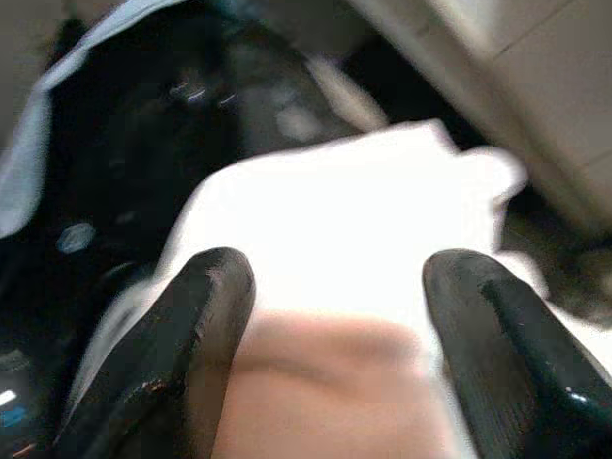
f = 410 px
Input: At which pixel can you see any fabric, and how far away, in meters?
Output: (351, 207), 0.124 m
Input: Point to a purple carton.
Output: Not visible
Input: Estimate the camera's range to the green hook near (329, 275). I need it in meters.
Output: Can't see any green hook
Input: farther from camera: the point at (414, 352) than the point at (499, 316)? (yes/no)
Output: Yes
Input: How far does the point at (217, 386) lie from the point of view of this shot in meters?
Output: 0.078
